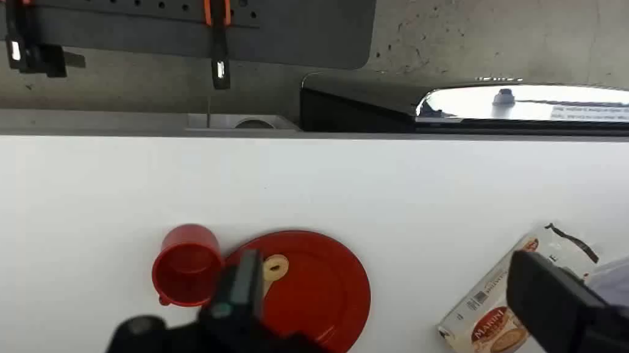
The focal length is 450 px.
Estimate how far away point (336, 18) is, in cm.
57.5
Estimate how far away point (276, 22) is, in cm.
56.2
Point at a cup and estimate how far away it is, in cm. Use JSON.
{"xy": [189, 264], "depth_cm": 62.7}
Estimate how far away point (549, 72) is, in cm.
153.7
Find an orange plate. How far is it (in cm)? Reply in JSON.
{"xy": [316, 304], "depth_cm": 68.6}
